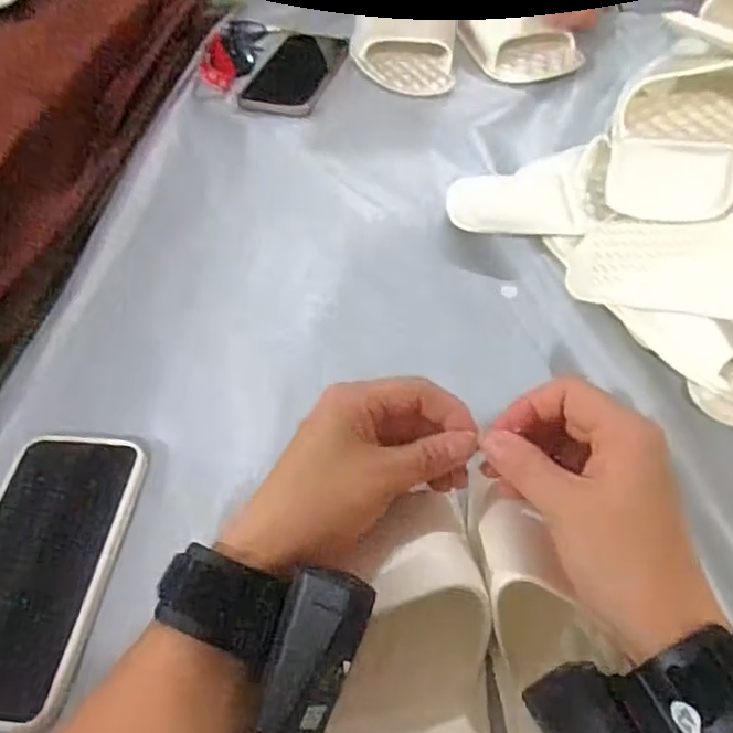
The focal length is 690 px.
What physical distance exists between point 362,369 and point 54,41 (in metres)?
0.41

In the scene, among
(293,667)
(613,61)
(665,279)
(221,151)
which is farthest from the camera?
(613,61)

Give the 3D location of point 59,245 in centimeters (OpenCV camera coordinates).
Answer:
(-23.8, -9.3, 53.0)

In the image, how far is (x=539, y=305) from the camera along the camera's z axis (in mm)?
505

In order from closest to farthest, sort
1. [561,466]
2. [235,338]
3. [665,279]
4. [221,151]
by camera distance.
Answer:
[561,466] → [665,279] → [235,338] → [221,151]

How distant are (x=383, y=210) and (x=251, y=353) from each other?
0.18 metres

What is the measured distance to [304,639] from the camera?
0.28 m

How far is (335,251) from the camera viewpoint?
1.799 feet

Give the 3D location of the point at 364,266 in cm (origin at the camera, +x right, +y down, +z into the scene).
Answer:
(-0.1, -7.9, 54.0)

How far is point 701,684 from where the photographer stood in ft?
0.86

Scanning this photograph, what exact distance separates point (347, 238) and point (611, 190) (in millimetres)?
204

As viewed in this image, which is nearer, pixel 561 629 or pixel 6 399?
pixel 561 629

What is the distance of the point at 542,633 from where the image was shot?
34.7 centimetres

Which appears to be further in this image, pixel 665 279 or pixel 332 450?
pixel 665 279

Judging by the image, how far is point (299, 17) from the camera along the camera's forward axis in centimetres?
82.6

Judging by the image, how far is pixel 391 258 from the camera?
545mm

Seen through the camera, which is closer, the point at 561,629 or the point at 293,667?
the point at 293,667

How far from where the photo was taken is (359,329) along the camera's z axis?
508 mm

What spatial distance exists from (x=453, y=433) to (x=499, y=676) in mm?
120

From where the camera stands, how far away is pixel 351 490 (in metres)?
0.33

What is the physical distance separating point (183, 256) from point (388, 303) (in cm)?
16.0

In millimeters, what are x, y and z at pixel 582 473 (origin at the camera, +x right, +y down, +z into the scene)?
(98, 49, 312)

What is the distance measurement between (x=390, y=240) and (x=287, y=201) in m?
0.10
